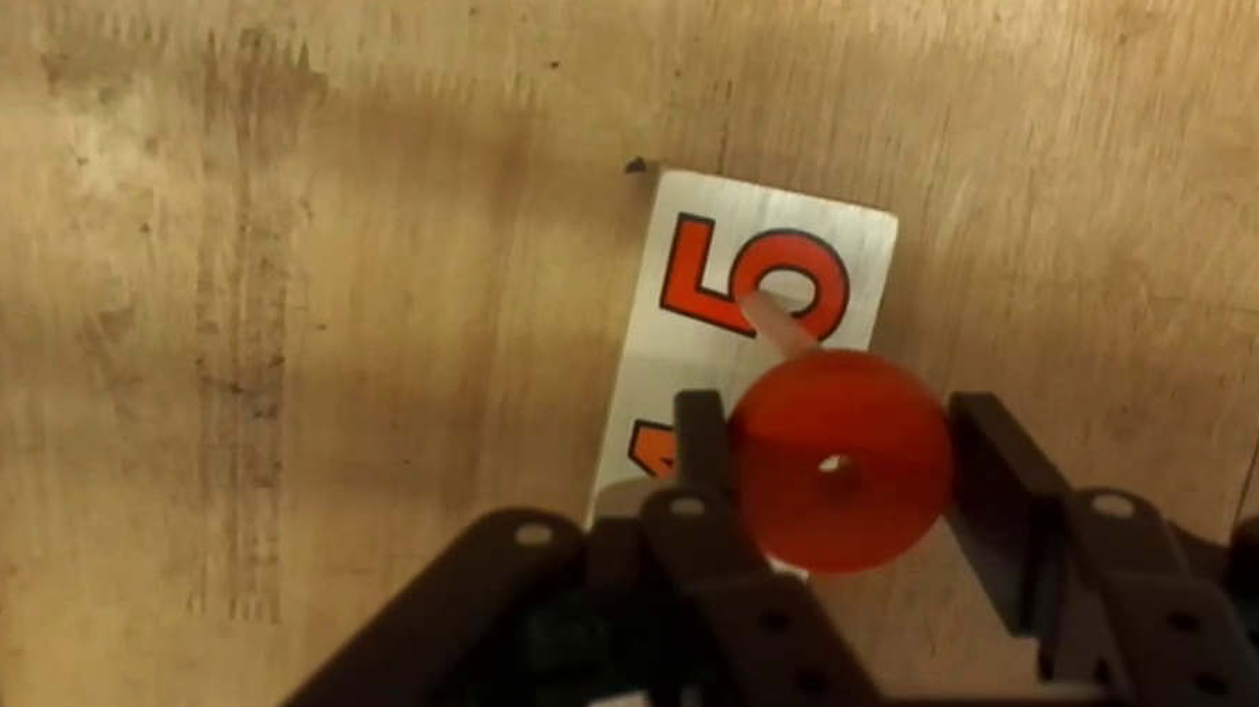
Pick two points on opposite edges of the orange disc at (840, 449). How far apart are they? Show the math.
Physical size ~ 3.5 cm
Edge pixels: (826, 350), (859, 570)
Size in pixels = sqrt((859 - 826)**2 + (570 - 350)**2) = 222 px
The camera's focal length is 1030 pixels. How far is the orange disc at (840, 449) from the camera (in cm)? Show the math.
Depth = focal length * physical size / size in pixels = 1030 * 3.5 / 222 = 16.2 cm
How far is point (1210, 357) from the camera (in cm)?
24.8
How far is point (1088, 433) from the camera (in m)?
0.25
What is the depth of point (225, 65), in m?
0.22
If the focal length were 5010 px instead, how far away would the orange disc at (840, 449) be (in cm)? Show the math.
Depth = focal length * physical size / size in pixels = 5010 * 3.5 / 222 = 79.0 cm
